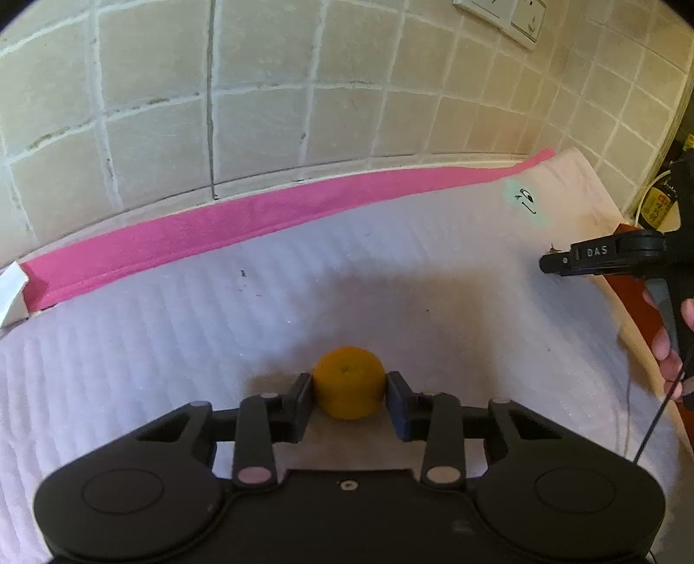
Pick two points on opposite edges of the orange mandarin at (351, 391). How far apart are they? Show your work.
Real size ≈ 3.4 cm
Opposite edges: (344, 346), (356, 419)
Apparent size = √((356 - 344)² + (419 - 346)²) = 74 px
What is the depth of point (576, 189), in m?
0.370
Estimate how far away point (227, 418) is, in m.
0.091
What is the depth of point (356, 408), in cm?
13.4
